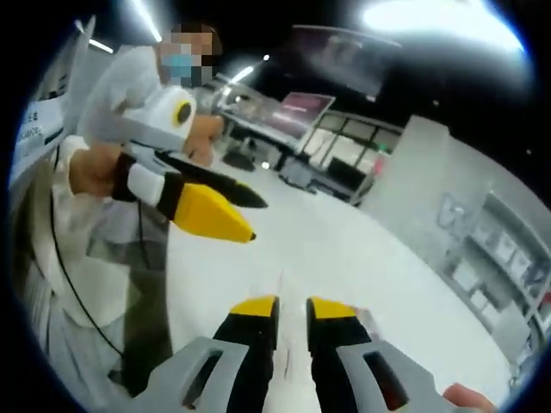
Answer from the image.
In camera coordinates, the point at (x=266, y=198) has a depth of 39.3 cm.
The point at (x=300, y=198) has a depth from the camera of 56.1 cm.
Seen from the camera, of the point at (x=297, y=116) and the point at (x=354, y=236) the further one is the point at (x=297, y=116).
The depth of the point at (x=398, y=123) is 345.0 cm.
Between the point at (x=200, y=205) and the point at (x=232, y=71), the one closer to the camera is the point at (x=200, y=205).
